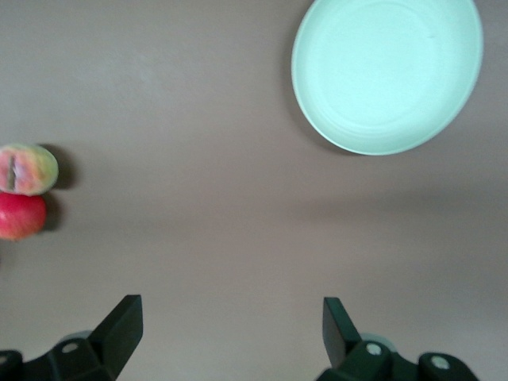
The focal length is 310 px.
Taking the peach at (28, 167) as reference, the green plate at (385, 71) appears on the right side in the photo.
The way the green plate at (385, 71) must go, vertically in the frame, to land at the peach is down.
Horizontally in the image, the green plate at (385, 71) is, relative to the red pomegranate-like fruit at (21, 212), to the right.
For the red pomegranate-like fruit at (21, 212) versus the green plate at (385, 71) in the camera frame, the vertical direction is down.
